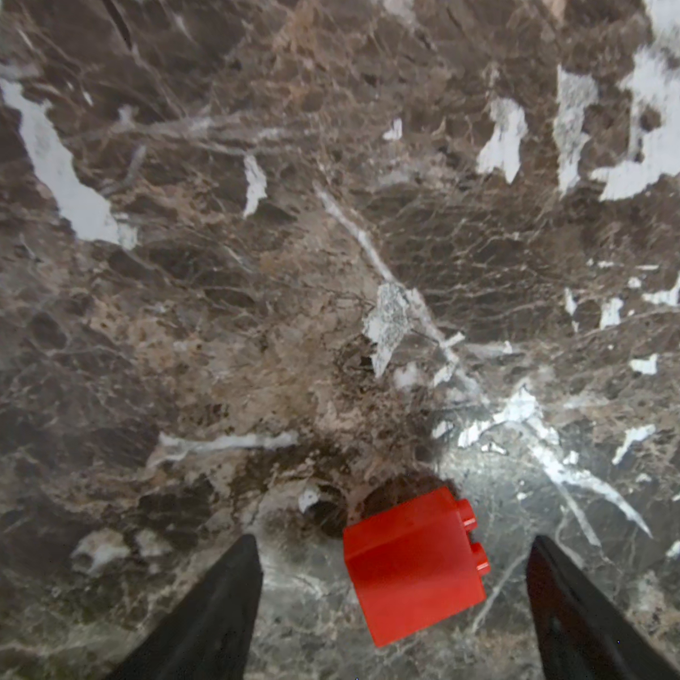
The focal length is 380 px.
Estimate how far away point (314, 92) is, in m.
0.12
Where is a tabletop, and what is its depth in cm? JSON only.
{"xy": [213, 236], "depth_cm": 11.5}
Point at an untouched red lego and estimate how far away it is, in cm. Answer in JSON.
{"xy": [414, 565], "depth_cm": 11.8}
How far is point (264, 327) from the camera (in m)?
0.12
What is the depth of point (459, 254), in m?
0.13
